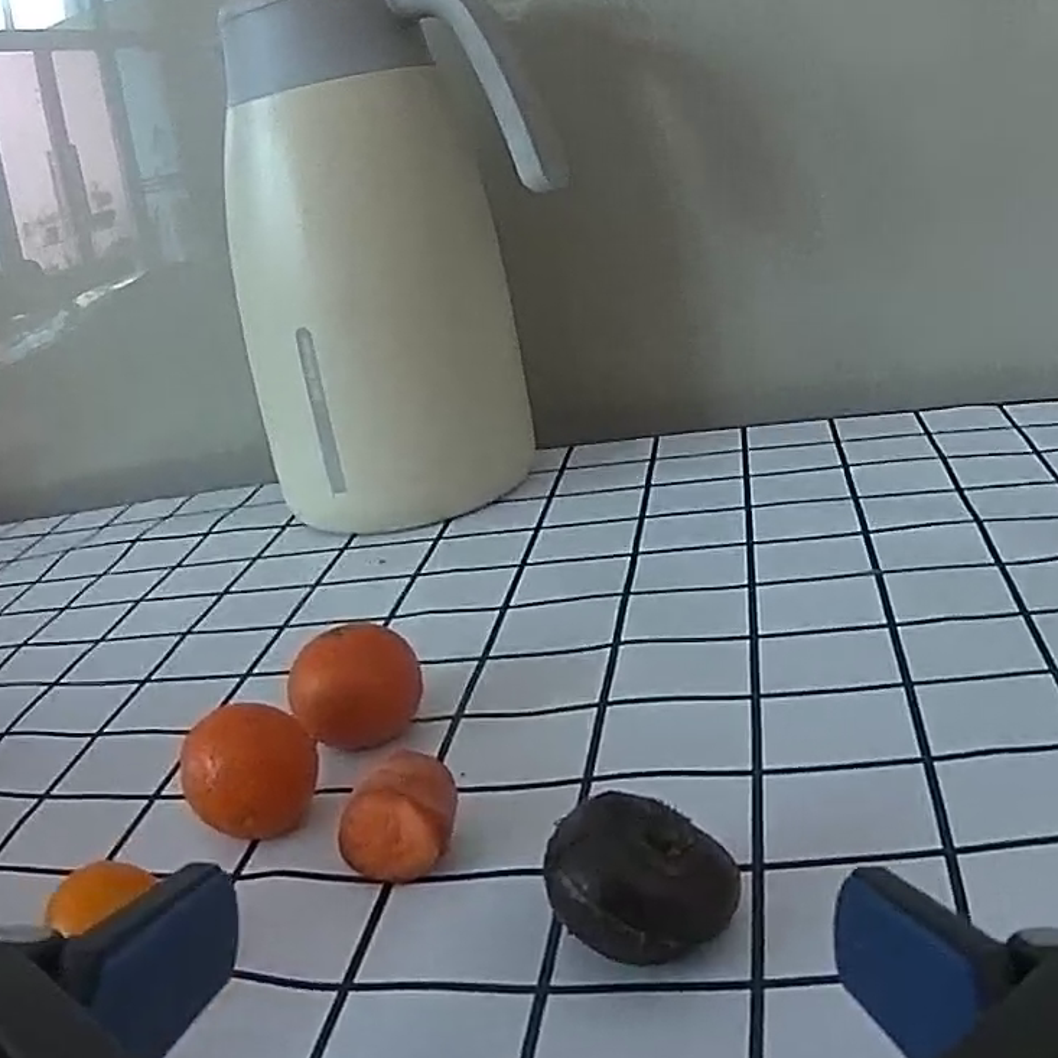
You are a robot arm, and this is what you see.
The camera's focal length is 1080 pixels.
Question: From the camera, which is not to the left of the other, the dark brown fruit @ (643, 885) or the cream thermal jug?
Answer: The dark brown fruit.

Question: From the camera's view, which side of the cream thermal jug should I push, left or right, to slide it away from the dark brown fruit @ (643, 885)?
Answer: Right.

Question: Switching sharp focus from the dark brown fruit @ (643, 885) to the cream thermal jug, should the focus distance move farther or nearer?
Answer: Farther.

